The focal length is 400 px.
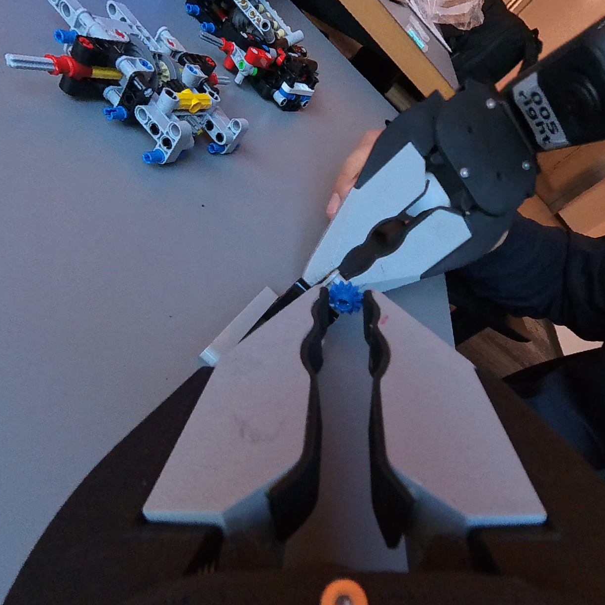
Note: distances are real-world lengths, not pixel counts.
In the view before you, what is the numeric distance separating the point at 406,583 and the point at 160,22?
1.092ft

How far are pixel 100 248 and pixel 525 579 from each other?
0.168 m

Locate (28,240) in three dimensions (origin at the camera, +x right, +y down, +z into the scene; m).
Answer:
(-0.091, -0.020, 0.150)

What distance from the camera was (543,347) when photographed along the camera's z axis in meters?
2.714

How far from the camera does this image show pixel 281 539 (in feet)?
0.236

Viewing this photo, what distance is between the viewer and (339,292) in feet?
0.482

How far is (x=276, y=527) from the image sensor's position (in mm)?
69

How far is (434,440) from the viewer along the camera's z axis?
0.072 m

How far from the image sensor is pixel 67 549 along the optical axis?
6.1cm

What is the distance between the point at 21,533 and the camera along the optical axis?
0.106m

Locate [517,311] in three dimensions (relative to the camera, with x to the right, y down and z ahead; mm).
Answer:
(274, 13, 472)

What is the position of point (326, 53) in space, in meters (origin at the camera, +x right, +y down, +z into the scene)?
(0.033, -0.285, 0.481)

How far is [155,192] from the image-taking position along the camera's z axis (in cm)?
19.8

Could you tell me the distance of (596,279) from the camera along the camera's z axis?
1.302 feet
